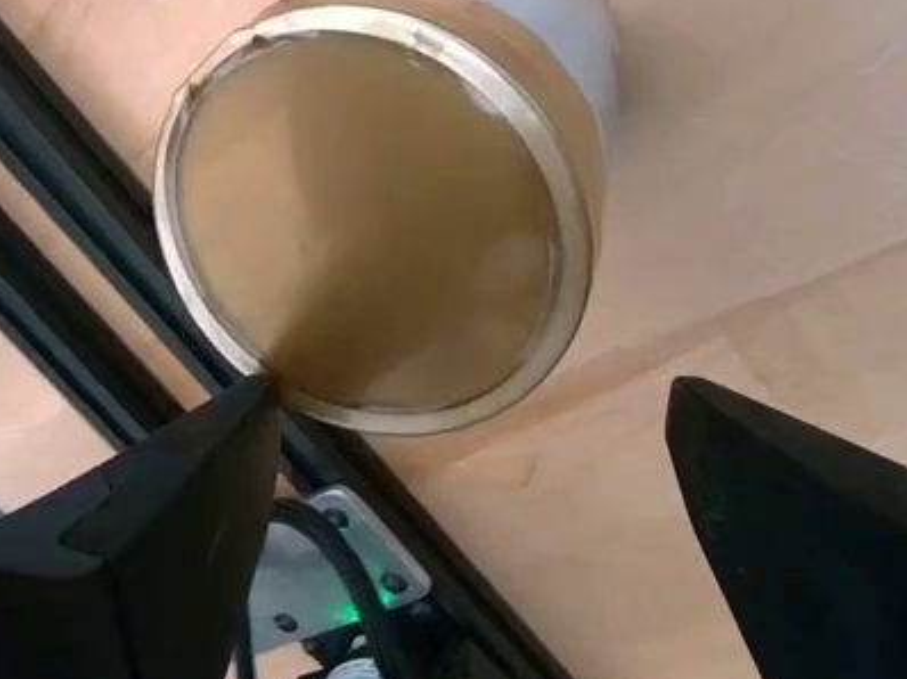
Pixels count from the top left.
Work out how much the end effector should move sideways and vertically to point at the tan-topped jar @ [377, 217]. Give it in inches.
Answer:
Left: 0.5 inches / up: 1.3 inches
